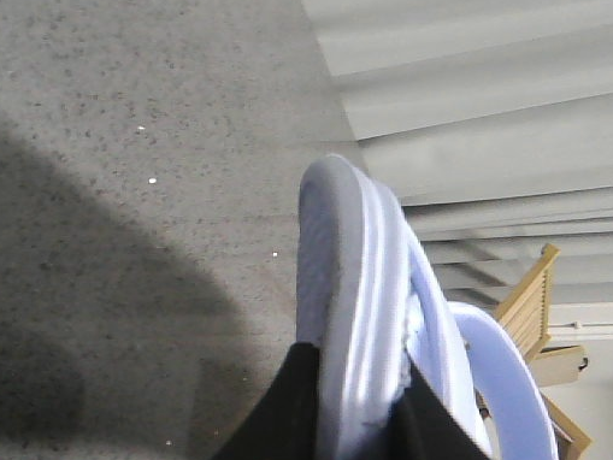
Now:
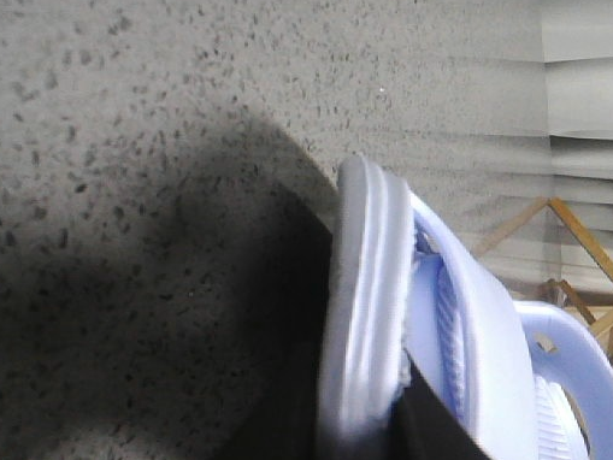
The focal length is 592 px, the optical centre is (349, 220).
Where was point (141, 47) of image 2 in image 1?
out of view
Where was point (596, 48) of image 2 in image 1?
[394, 124]
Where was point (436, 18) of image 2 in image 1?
[201, 83]
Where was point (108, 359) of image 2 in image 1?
out of view
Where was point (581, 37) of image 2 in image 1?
[379, 116]
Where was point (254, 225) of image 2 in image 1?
[3, 207]
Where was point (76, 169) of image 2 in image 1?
out of view
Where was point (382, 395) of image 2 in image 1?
moved
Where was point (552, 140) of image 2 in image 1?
hidden
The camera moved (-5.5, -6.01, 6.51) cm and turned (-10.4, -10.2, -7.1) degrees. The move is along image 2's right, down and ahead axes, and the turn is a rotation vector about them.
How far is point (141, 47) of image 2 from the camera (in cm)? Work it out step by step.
Match in image 1: out of view, so can't triangulate
Estimated depth ≈ 12.0 cm
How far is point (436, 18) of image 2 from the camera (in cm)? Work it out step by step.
Match in image 1: (201, 83)
Lens distortion: small
Corrected for the turn = (201, 83) rotated by (10.4, 10.2, 7.1) degrees = (329, -43)
Disparity in x = 329 − 436 = -107 px
Pixels from centre = 329 − 349 = -20 px
Depth = (focal length × move right − pixels from centre × move ahead) / disparity = (592 × (-5.5) − (-20) × 6.51) / (-107) = (-3256 − (-130.2)) / (-107) = -3125.8 / (-107) = 29.2 cm
